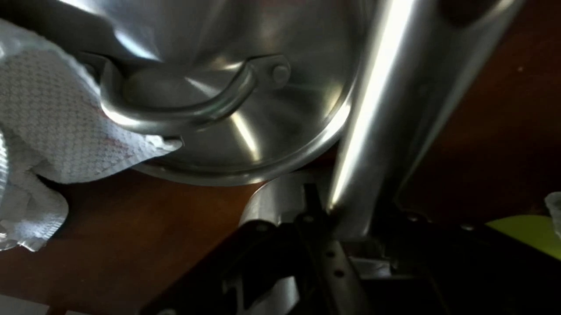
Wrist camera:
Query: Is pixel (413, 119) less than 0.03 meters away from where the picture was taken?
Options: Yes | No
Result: No
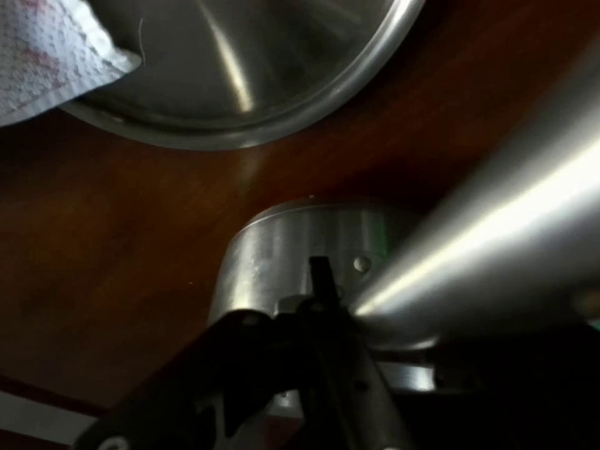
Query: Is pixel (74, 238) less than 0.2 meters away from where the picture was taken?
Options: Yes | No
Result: No
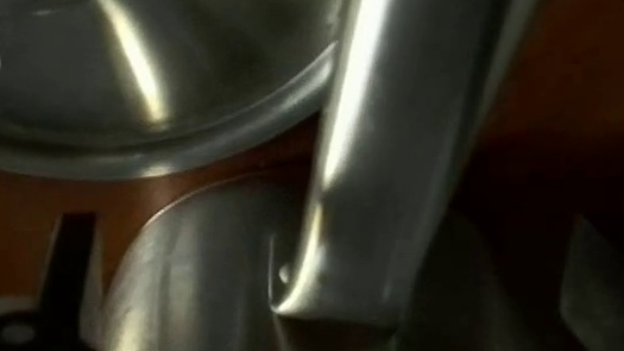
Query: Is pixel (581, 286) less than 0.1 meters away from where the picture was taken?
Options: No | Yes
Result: No
